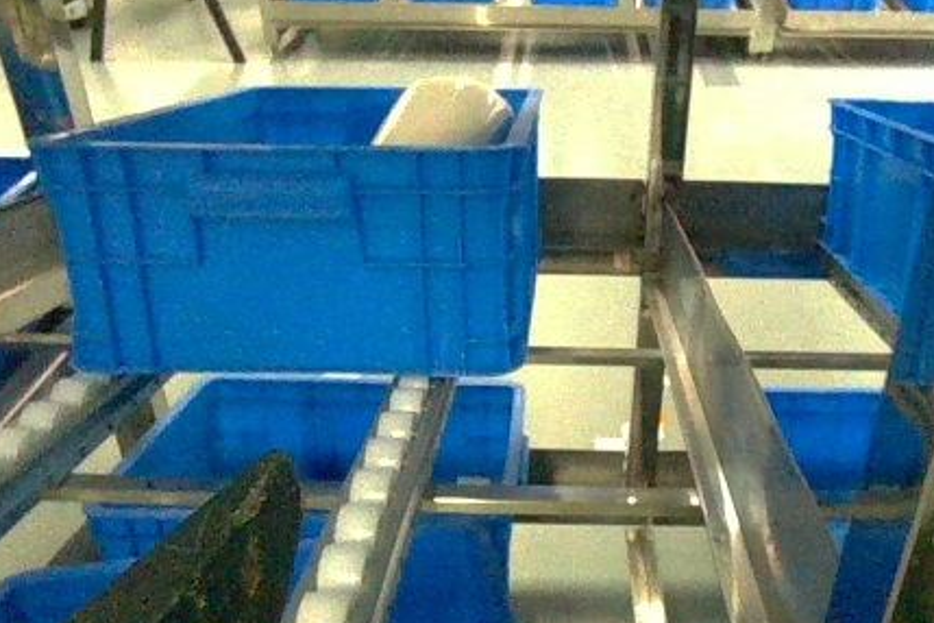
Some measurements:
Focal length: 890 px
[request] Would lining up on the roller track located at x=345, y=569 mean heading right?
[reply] No
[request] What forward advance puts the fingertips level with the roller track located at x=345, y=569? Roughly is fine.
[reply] Around 22 centimeters
